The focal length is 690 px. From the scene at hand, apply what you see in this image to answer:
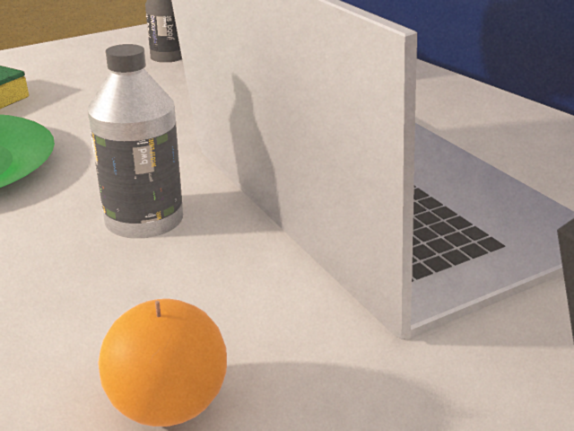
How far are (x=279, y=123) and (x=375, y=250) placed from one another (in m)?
0.131

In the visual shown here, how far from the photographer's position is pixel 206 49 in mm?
606

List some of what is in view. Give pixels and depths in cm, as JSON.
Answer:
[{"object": "laptop", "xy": [348, 160], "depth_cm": 45.0}, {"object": "bottle", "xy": [135, 148], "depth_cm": 54.3}]

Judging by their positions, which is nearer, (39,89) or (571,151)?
(571,151)

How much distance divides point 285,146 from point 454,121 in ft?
1.125

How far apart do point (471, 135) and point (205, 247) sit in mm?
359

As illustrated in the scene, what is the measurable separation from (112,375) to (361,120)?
207 millimetres

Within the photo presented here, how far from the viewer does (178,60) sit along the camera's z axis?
0.978m

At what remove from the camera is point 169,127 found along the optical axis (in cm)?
55.5

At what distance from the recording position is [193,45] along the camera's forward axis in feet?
2.073

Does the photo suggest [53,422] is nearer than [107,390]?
No

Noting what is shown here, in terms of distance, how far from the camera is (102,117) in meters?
0.535

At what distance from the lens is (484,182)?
0.653 meters

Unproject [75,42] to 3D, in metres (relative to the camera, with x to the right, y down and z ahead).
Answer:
(-0.321, -0.262, 1.044)

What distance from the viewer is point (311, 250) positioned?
1.832 ft

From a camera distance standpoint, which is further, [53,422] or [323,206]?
[323,206]

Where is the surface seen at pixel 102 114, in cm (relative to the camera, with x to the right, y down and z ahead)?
(-14.4, -7.9, 53.5)

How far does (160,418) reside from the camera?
385 mm
